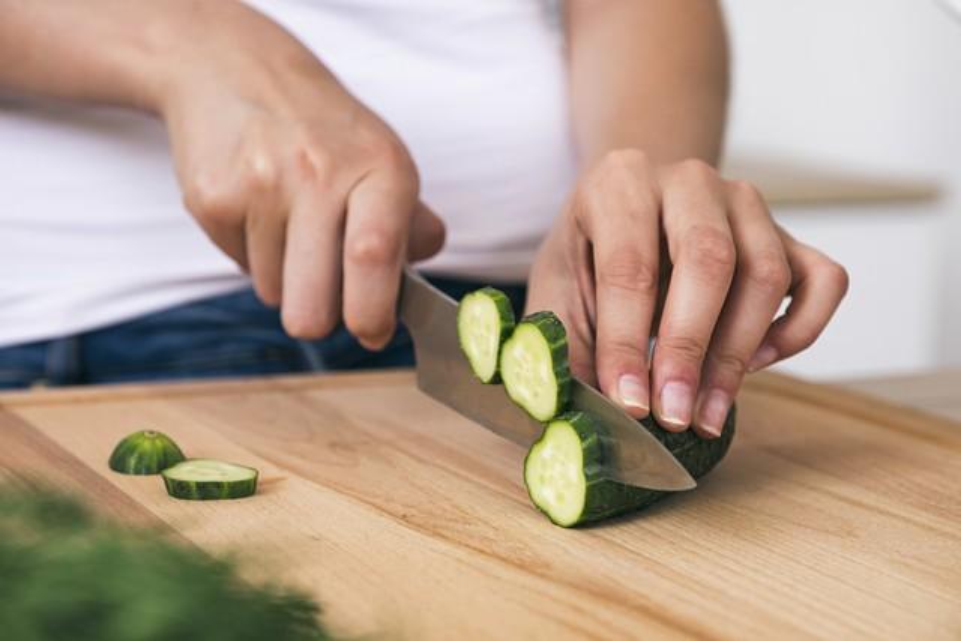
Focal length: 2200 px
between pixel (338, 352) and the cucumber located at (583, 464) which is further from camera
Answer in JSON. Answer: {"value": "pixel (338, 352)"}
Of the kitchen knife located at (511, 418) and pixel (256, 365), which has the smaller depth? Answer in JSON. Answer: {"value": "kitchen knife located at (511, 418)"}
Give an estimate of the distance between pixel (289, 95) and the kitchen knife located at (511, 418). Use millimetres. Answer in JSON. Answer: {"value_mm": 192}
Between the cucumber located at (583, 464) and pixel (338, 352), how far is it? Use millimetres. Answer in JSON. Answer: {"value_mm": 378}
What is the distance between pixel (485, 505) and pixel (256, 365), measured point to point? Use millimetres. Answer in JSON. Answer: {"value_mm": 318}
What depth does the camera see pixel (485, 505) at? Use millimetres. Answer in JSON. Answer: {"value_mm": 931}
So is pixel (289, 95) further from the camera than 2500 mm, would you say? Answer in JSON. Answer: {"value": false}
